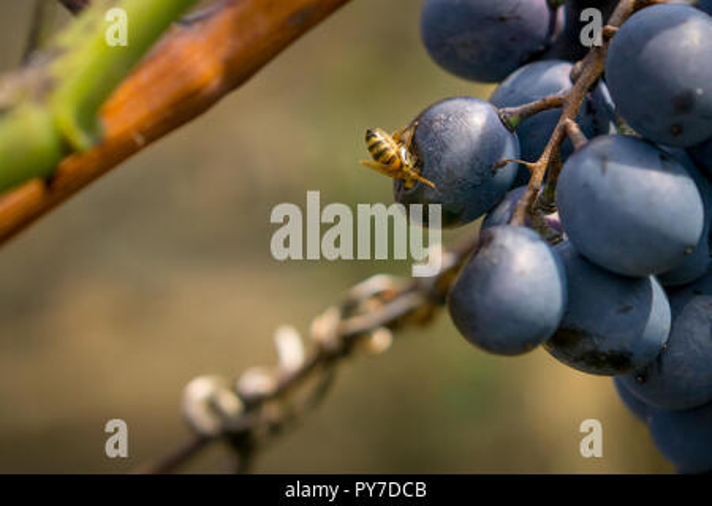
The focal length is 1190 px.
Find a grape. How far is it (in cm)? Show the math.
Pixel: (628, 206)
Opposite edges: (567, 162), (692, 252)
Apparent size = √((692 - 567)² + (252 - 162)²) = 154 px
Actual size ≈ 1.7 cm
Distance from the camera = focal length · actual size / apparent size = 1190 · 1.7 / 154 = 13.1 cm
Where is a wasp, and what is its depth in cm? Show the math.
Pixel: (394, 155)
Opposite edges: (369, 128), (432, 187)
Apparent size = √((432 - 369)² + (187 - 128)²) = 86 px
Actual size ≈ 1.1 cm
Distance from the camera = focal length · actual size / apparent size = 1190 · 1.1 / 86 = 15.2 cm
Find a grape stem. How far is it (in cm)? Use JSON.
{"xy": [530, 109], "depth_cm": 14.2}
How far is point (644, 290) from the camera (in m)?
0.137
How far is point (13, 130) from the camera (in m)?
0.121
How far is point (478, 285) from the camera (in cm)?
13.2
